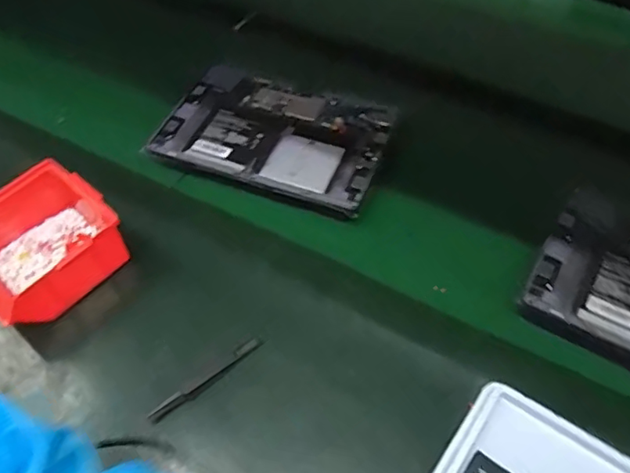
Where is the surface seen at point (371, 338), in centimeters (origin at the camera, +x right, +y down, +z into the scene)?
(5.0, 9.1, 50.2)

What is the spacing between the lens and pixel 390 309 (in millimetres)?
524

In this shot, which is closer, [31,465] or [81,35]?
[31,465]

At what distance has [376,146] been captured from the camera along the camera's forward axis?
63.0cm

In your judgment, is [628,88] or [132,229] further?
[628,88]

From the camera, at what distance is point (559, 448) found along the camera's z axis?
16.52 inches

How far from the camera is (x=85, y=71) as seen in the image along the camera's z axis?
121.0 cm

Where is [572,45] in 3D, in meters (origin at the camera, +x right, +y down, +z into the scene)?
(0.387, -0.287, 0.866)

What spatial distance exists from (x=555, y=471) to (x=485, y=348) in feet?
0.378

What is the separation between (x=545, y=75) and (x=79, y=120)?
975mm

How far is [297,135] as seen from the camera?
64.1cm

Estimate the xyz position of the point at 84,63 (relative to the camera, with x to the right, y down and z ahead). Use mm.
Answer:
(-502, -378, 1195)

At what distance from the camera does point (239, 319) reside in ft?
1.700

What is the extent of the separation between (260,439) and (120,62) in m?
0.973

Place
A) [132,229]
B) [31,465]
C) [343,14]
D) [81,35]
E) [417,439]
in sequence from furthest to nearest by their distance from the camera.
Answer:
[81,35]
[343,14]
[132,229]
[417,439]
[31,465]

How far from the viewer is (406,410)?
459mm

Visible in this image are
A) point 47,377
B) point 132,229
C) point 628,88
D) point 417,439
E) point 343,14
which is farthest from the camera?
point 343,14

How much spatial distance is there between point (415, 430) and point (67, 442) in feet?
0.847

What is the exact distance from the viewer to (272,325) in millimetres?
510

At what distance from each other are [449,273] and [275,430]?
0.753 feet

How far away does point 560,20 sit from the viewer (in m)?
0.876

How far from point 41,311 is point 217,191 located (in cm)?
22.1
